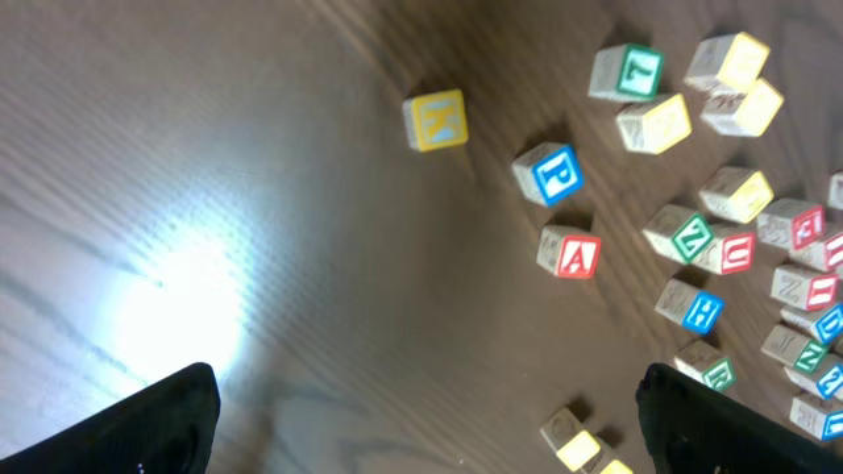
Q: What distance along the pointing axis separates the jaws from the wooden cube at (653, 123)? No need to be exact.
A: 22 centimeters.
Q: What advance is still needed to bring the fingertips level with the yellow cube at (435, 111)? No need to be exact.
A: 18 centimeters.
Q: Sideways adjustment for the wooden cube at (653, 123)? No need to be exact.
A: Right by 15 centimeters.
Q: Would the blue-faced cube at (545, 169) remain out ahead of the end effector after it moves 10 centimeters forward? Return a boolean.
A: True
Q: Does the extended centerline of the gripper come within 5 centimeters of the yellow cube at (435, 111)? Return a boolean.
A: True
